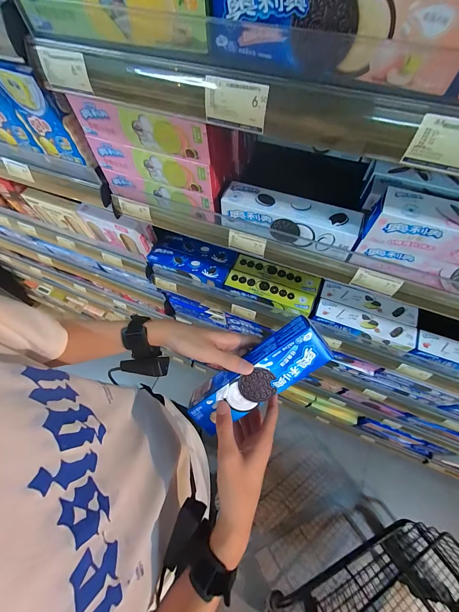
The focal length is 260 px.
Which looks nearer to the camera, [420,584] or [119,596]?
[119,596]

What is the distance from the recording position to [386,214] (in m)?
0.320

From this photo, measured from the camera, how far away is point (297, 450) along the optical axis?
1.443 m

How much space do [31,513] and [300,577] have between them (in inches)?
57.04

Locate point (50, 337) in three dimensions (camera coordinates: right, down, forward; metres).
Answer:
(-0.226, 0.040, 0.331)

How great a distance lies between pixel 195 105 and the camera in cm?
28.5

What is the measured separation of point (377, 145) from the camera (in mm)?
253

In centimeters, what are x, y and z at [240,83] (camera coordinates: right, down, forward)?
(1.1, -21.4, 25.2)

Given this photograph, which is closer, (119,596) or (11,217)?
(119,596)

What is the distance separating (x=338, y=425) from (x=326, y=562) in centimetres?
56.7

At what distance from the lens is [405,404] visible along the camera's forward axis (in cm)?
82.3

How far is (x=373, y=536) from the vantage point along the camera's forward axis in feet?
3.674

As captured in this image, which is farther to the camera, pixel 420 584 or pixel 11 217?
pixel 420 584

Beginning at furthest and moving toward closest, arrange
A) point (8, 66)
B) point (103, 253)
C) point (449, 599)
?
point (449, 599) > point (103, 253) > point (8, 66)

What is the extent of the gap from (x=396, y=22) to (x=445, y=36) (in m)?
0.036

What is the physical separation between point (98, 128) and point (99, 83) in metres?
0.087

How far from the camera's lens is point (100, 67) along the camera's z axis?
0.292m

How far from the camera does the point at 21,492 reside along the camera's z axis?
191mm

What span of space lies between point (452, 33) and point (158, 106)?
26.9 cm

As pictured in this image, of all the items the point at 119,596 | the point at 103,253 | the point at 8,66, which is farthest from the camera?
the point at 103,253

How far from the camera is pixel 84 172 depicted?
18.73 inches

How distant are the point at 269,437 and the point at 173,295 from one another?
0.576 m

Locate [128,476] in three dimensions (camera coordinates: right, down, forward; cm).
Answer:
(-12.2, 20.7, 31.8)
